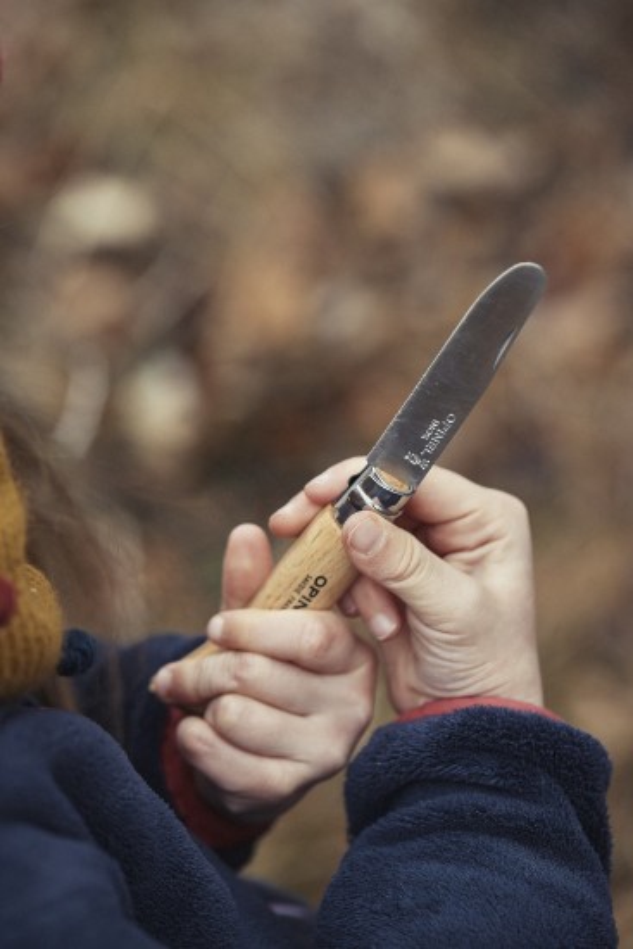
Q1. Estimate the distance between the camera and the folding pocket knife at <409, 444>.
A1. 594 millimeters.

